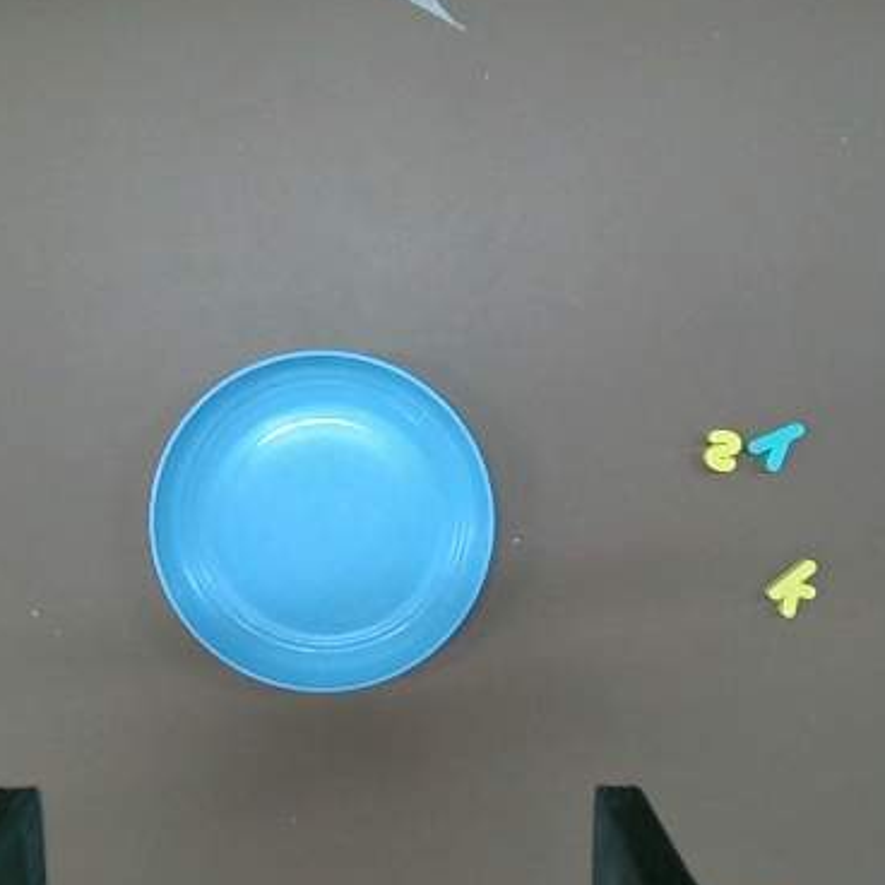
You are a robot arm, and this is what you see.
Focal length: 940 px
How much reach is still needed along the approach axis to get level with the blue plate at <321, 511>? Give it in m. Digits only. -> 0.389
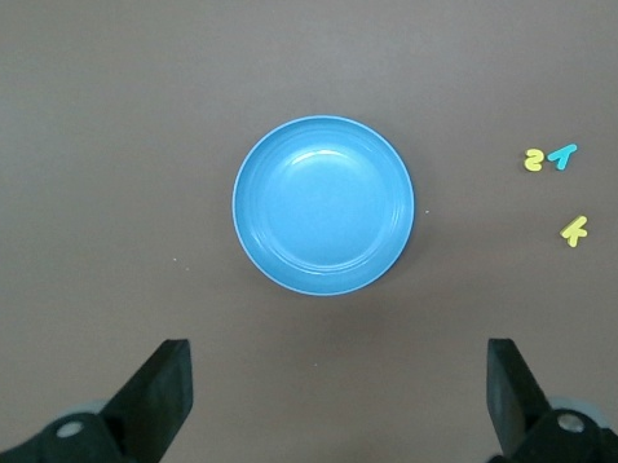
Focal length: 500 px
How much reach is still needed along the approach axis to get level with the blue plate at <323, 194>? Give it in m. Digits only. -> 0.398
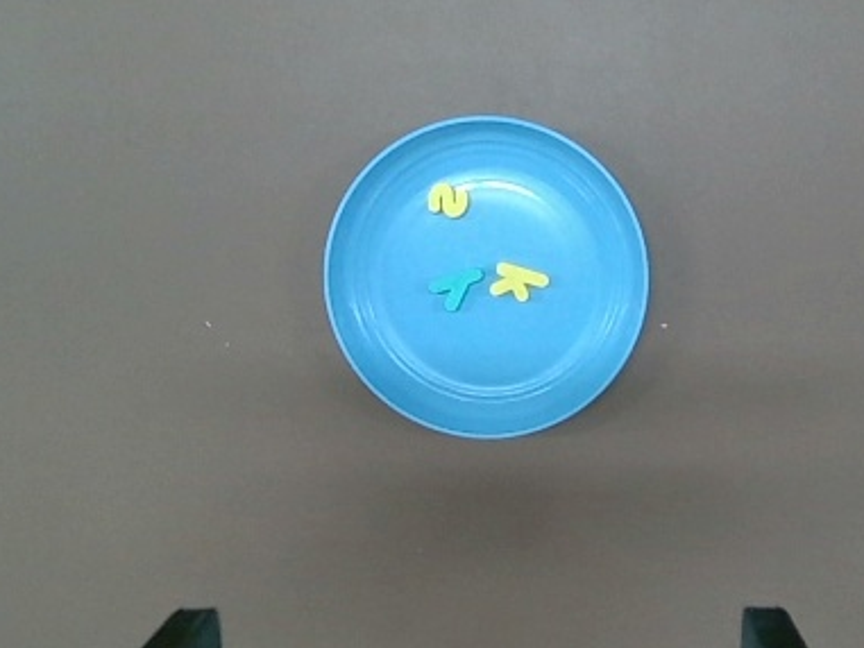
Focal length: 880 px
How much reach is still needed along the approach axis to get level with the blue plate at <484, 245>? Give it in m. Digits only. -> 0.392
